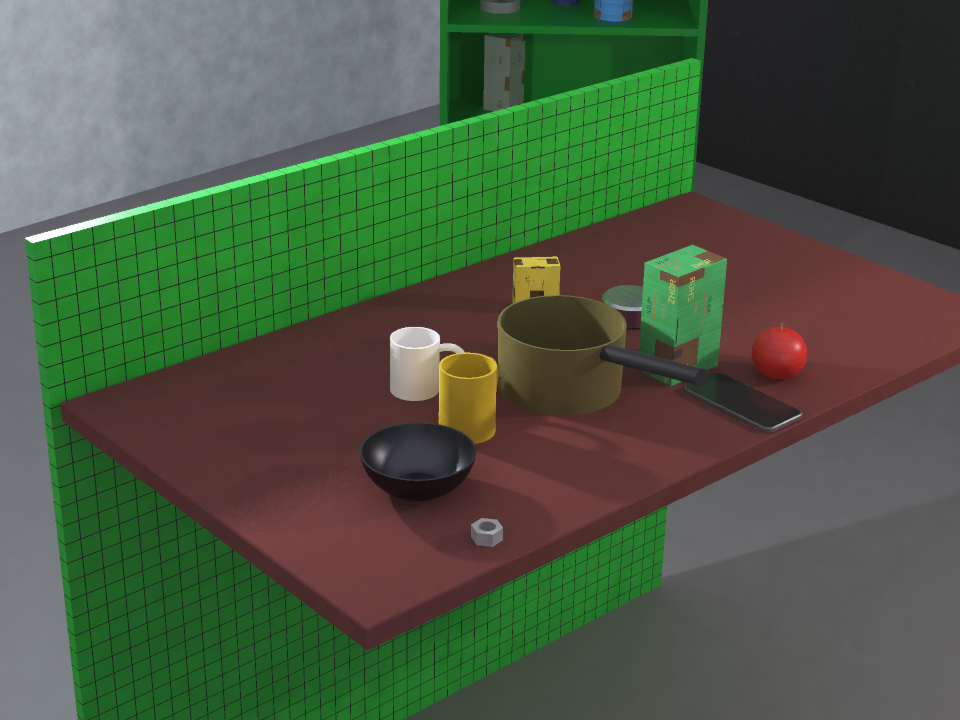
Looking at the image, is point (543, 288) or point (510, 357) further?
point (543, 288)

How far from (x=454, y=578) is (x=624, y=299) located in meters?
0.71

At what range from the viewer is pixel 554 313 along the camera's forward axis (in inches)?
94.06

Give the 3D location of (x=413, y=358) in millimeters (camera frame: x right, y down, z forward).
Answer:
(-87, -2, 2275)

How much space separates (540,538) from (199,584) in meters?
0.76

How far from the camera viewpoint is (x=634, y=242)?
2792 mm

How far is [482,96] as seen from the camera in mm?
4267

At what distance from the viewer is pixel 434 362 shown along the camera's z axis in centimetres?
229.3

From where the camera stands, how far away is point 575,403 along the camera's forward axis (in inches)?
89.31

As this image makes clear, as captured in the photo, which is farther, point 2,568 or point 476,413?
point 2,568

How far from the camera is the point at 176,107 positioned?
515.9cm

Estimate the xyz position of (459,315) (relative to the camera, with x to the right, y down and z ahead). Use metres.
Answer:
(-0.030, -0.065, 2.540)

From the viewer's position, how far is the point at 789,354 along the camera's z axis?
2.33 m

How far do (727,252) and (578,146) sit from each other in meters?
0.29

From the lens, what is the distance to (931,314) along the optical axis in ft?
8.43

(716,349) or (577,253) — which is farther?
(577,253)

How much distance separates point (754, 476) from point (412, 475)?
1.77m

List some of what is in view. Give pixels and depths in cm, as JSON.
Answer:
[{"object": "nut", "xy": [486, 532], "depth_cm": 198.9}, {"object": "phone", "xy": [744, 403], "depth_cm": 229.5}]
